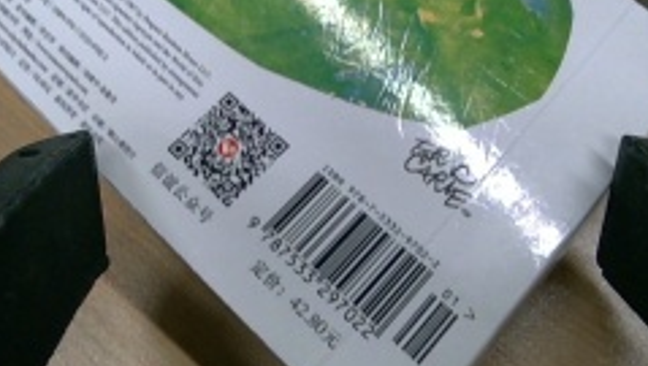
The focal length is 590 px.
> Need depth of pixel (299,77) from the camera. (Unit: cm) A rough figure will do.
9 cm
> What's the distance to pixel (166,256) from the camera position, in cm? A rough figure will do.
11 cm
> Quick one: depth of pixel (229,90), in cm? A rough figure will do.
9 cm
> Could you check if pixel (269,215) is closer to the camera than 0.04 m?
no
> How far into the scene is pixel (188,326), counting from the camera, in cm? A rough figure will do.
11 cm
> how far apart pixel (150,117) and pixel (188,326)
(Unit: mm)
39 mm
